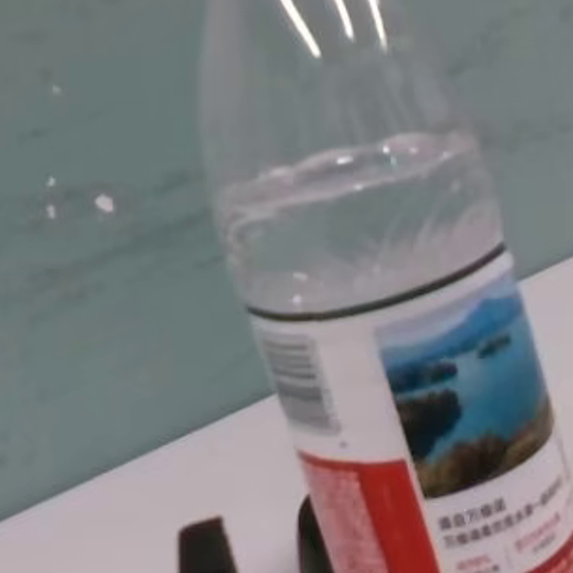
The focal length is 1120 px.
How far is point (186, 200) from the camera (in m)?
0.557
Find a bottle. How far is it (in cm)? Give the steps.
Pixel: (357, 220)
Edge pixels: (230, 264), (491, 181)
Apparent size = sqrt((491 - 230)**2 + (264 - 181)**2) = 274 px
Physical size ~ 6.1 cm
Depth = focal length * physical size / apparent size = 1120 * 6.1 / 274 = 24.9 cm
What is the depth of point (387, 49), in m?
0.246
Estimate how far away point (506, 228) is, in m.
0.639
